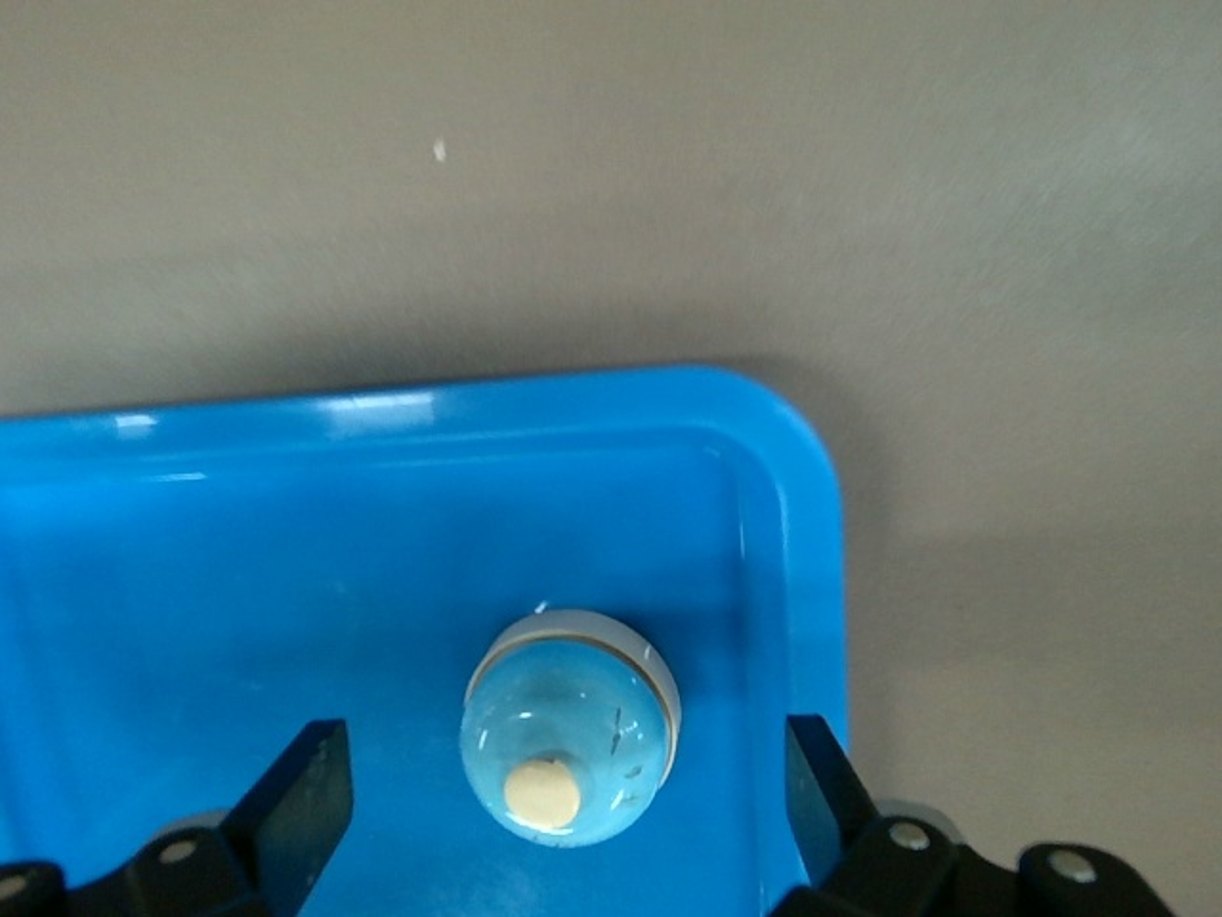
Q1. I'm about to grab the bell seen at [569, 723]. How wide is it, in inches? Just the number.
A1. 2.4

